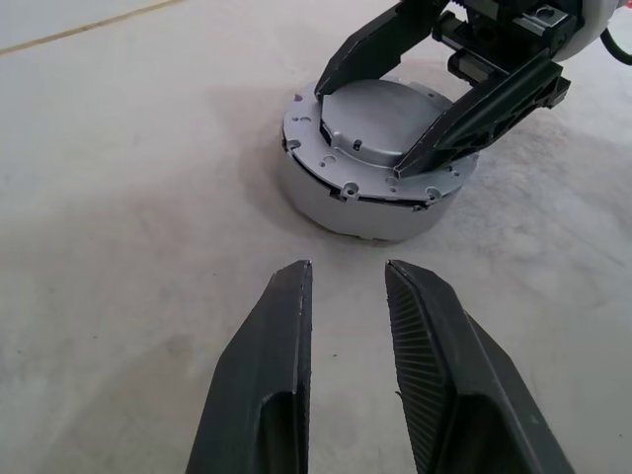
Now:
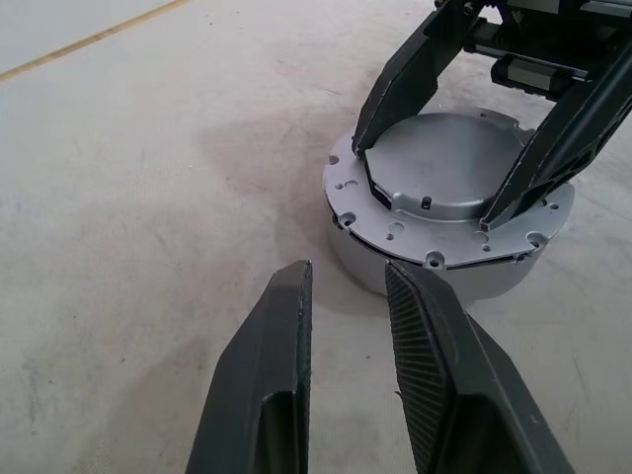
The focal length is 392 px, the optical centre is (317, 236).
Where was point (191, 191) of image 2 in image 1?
[179, 179]
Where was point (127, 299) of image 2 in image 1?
[107, 276]
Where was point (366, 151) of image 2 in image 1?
moved
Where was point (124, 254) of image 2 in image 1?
[108, 233]
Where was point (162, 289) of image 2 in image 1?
[142, 269]
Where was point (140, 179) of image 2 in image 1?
[131, 164]
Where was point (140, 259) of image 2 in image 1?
[123, 239]
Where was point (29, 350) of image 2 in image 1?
out of view
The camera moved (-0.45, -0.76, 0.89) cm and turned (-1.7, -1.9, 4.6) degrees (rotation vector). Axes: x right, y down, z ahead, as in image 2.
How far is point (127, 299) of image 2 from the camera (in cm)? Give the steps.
Same point in image 1: (107, 276)
Lens distortion: small
With the camera's turn undone = (107, 276) rotated by (1.7, 1.9, -4.6) degrees = (127, 280)
Disparity in y = 280 - 299 = -19 px
Pixels from centre = 280 - 236 = 44 px
Depth = (focal length · move down - pixels from centre · move ahead) / disparity = (392 · (-0.76) - 44 · 0.89) / (-19) = (-297.92 - 39.16) / (-19) = -337.08 / (-19) = 17.7 cm
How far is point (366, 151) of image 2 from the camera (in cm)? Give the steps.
Same point in image 1: it moved, so can't triangulate
Depth ≈ 16.5 cm
